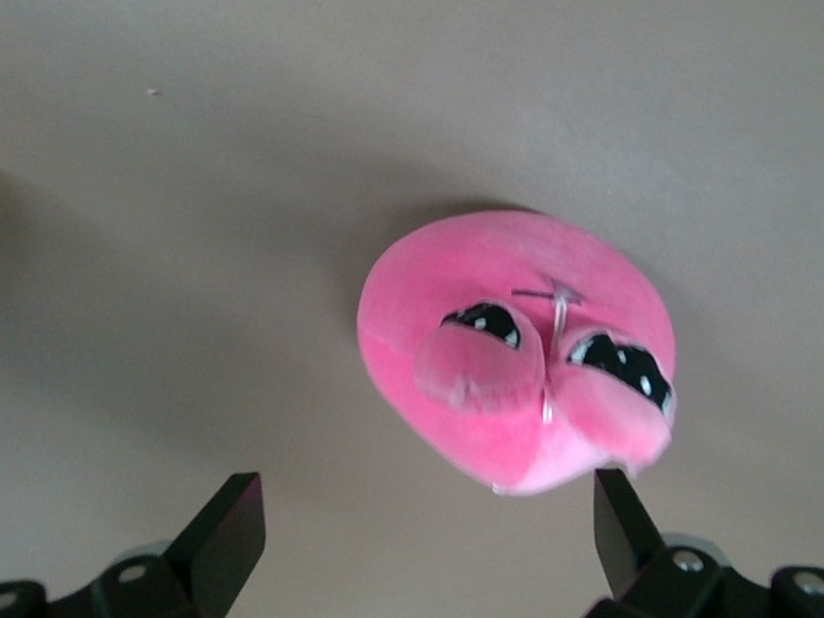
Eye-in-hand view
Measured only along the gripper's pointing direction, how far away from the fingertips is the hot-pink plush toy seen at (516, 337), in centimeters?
Looks like 6.6cm.

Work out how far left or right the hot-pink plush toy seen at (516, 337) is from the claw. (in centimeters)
Estimate: 3.1cm right.

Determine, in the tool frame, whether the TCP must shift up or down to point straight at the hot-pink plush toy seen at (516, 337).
Go up.

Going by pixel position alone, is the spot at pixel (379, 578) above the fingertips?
No.

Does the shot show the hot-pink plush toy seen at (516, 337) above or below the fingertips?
The hot-pink plush toy seen at (516, 337) appears above the fingertips in the shot.

